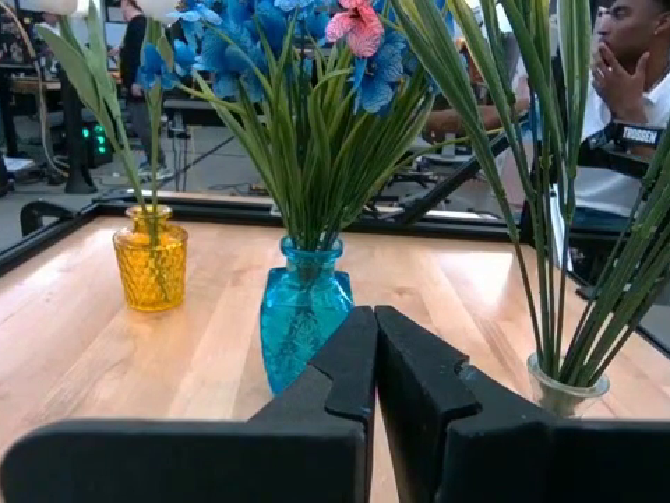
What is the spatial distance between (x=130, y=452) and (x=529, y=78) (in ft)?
0.747

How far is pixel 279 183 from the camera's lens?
0.986 ft

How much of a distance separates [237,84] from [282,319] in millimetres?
161

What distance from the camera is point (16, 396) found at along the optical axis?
338 mm

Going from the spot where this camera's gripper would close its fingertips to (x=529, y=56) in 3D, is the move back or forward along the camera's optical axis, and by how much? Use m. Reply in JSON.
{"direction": "forward", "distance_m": 0.092}

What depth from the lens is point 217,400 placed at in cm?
35.3

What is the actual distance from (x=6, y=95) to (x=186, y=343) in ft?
15.904

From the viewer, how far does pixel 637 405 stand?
1.272 feet

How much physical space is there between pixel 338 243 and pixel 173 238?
0.224 m

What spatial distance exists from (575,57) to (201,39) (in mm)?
197

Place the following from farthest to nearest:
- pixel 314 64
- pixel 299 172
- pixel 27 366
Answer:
pixel 27 366
pixel 299 172
pixel 314 64

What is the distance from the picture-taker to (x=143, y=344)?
1.366 feet

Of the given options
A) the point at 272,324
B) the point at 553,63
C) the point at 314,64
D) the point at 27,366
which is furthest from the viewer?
the point at 27,366

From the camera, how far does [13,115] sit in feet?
14.053

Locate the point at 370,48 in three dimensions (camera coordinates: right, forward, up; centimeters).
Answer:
(1.5, 19.4, 8.7)

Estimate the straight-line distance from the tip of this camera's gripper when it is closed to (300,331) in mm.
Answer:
226

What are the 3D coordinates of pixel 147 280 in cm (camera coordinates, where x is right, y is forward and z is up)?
(-19.3, 46.2, -2.9)

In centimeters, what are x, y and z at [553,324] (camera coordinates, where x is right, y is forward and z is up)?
(10.8, 22.4, -3.6)

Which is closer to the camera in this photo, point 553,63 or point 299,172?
point 553,63

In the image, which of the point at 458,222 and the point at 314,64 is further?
the point at 458,222

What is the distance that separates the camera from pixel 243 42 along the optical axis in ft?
0.865

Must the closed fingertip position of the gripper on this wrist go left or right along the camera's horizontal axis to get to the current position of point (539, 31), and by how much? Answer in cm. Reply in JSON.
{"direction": "right", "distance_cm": 8.1}

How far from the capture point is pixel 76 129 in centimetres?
415.5

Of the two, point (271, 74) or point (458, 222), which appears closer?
point (271, 74)

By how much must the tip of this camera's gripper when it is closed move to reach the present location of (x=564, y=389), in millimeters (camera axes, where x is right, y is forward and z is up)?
(103, 111, -47)

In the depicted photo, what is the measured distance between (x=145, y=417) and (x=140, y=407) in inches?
0.51

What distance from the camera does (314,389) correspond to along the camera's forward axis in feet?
0.217
